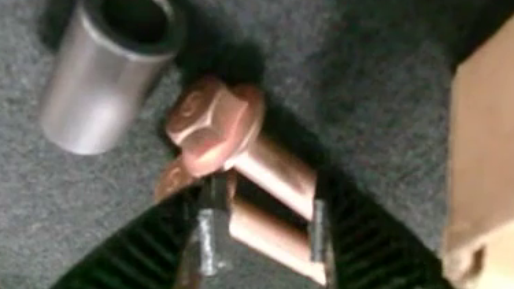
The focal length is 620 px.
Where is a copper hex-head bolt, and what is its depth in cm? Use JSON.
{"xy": [214, 123], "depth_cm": 12.2}
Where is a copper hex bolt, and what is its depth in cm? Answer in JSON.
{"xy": [254, 226], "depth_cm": 15.6}
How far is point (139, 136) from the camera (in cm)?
14.7
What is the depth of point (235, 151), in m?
0.125
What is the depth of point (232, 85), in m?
0.127
